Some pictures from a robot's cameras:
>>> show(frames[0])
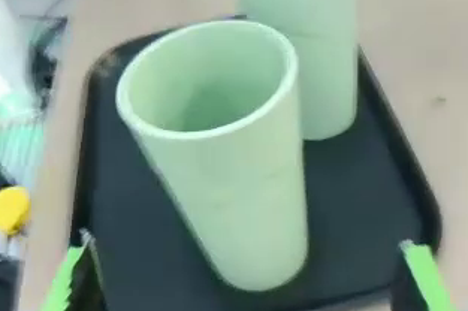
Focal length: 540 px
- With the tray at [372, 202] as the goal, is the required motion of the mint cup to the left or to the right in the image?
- Right.
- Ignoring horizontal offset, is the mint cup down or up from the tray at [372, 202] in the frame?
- Up.
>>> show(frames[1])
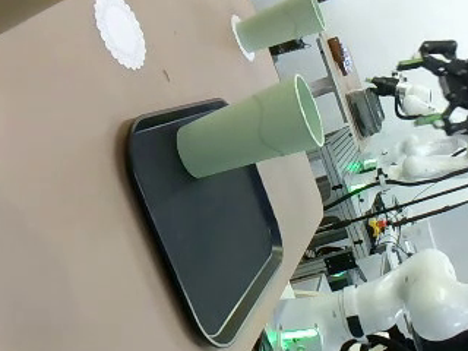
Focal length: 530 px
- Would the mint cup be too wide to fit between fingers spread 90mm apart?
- No.
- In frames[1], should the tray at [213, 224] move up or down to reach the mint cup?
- Up.
